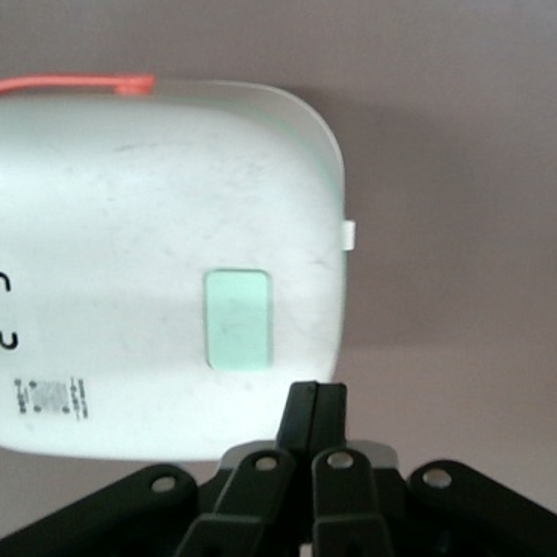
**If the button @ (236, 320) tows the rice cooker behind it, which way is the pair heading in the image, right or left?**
right

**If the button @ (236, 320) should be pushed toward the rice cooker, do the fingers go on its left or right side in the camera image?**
right

